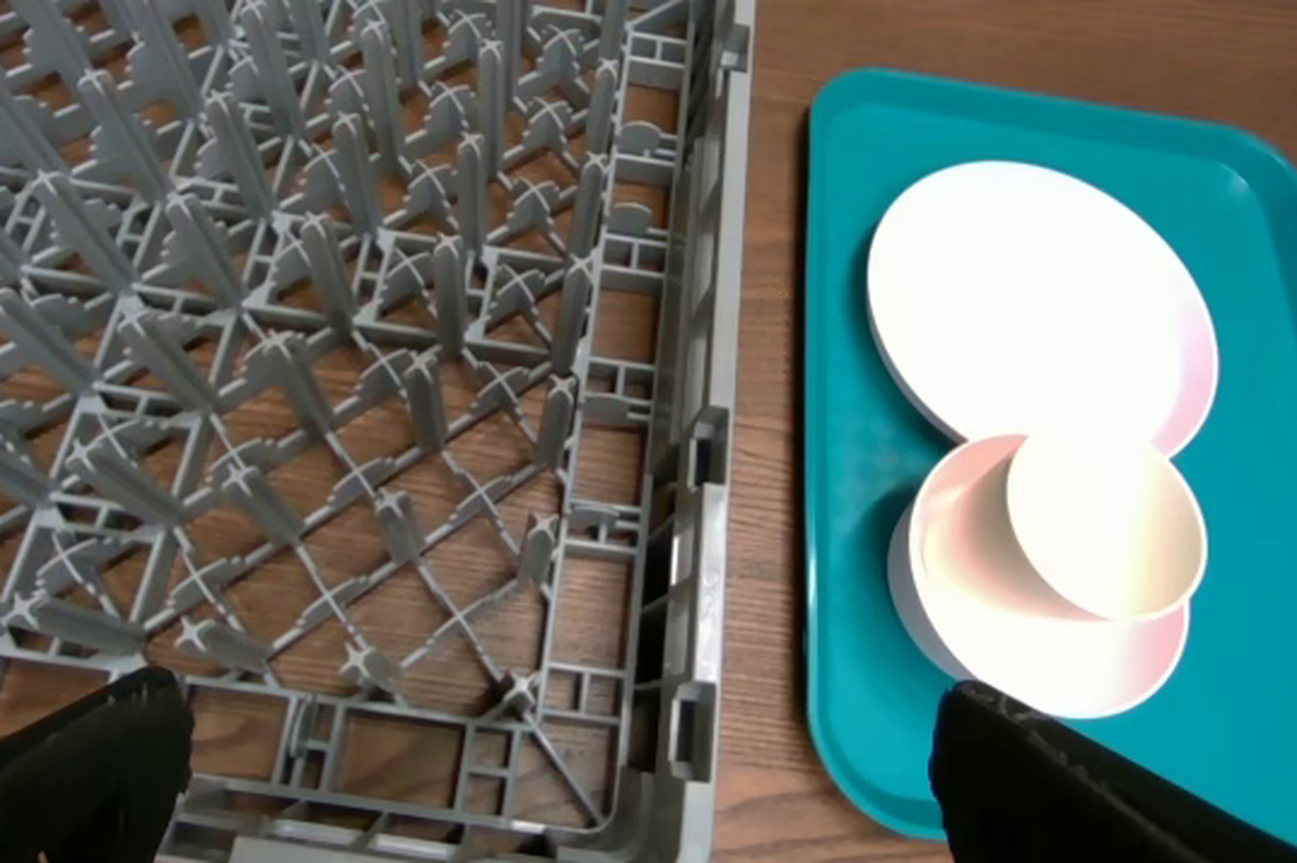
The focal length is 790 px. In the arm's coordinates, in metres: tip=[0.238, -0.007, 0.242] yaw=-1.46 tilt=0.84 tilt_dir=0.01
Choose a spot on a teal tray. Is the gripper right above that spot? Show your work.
Teal tray: at (1228, 734)
Where the gripper would land: (497, 737)
Error right in the picture ≈ 0.332 m
Error up in the picture ≈ 0.003 m
Picture right, in the arm's axes = (cos(yaw), sin(yaw)) = (cos(-1.46), sin(-1.46)) = (0.111, -0.994)
Picture up, in the arm's axes = (-sin(yaw), cos(yaw)) = (0.994, 0.111)
Move = error right · picture right + error up · picture up = 0.332 · (0.111, -0.994) + 0.003 · (0.994, 0.111) = (0.040, -0.330) m
Target = tip + move = (0.238, -0.007) + (0.040, -0.330) = (0.278, -0.337) m
Distance to move = √(0.040² + (-0.330)²) = 0.332 m
Lined up (within 0.02 m)? 0.332 ≥ 0.02, so no
